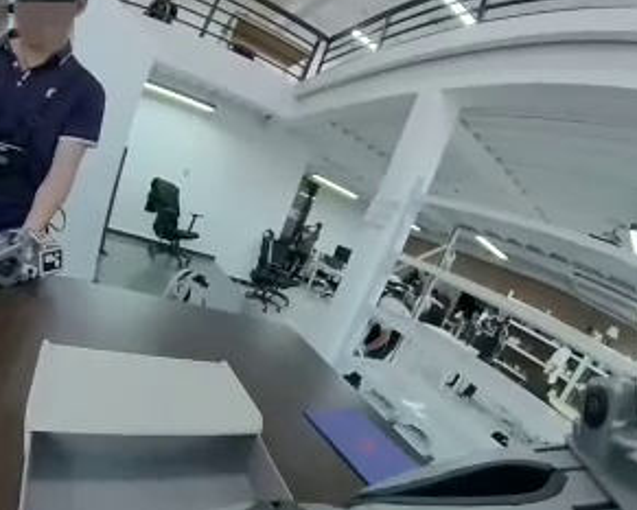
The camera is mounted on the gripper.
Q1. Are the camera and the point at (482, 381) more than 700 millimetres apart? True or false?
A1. True

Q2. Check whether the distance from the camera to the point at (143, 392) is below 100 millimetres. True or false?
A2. False

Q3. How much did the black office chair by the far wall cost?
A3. The photo can't show what the chair cost, so I can't tell.

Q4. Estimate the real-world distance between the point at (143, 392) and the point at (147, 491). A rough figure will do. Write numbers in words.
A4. One hundred seven millimetres

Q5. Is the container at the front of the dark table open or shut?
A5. Open

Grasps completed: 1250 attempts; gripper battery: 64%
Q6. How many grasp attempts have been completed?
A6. 1250 attempts

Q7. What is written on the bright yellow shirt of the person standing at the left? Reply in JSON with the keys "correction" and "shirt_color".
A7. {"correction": "The shirt is not bright yellow; it is dark navy.", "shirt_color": "dark navy"}

